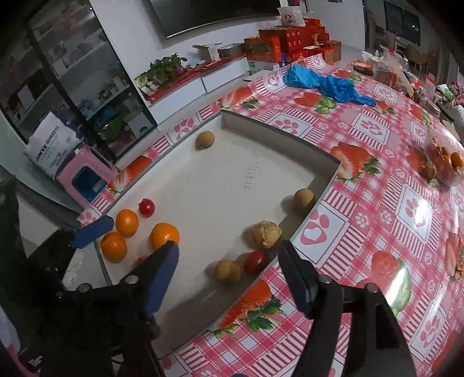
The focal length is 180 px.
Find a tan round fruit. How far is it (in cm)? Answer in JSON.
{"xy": [205, 139], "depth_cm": 26.7}
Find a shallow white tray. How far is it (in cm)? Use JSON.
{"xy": [216, 191], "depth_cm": 23.0}
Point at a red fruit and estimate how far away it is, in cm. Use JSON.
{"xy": [257, 261], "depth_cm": 15.5}
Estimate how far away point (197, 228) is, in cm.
20.9
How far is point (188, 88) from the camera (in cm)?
132.2
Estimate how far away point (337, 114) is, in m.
0.264
